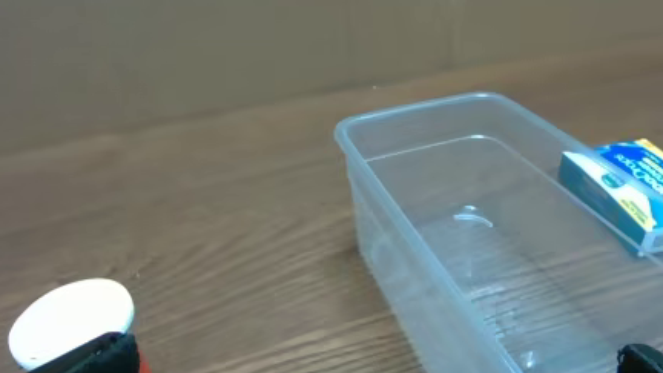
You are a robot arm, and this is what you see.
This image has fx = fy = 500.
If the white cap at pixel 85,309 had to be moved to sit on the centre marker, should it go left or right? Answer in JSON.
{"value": "right"}
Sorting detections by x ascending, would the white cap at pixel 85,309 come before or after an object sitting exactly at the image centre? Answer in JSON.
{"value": "before"}
